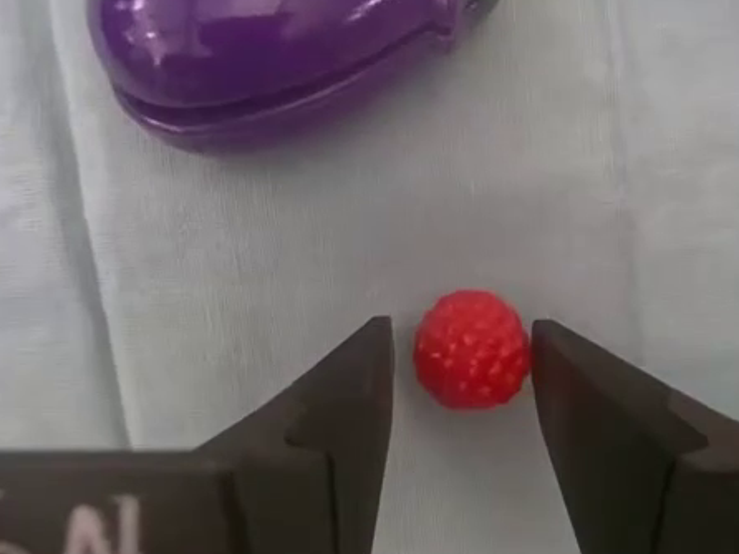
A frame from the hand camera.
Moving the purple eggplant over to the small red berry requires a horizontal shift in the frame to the right.
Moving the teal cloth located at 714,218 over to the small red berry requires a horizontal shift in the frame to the left.
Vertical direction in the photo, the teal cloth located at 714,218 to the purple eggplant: up.
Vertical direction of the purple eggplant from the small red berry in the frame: up
